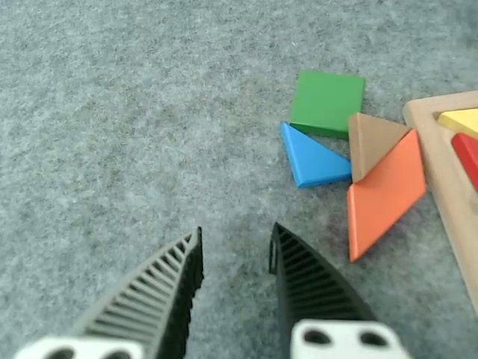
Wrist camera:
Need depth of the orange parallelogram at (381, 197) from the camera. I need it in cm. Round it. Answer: 14 cm
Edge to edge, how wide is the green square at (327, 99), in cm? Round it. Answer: 3 cm
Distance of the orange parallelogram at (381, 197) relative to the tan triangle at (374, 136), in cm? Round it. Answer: 3 cm
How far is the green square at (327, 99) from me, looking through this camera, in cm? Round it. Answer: 17 cm
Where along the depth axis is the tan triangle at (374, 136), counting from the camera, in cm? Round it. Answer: 15 cm
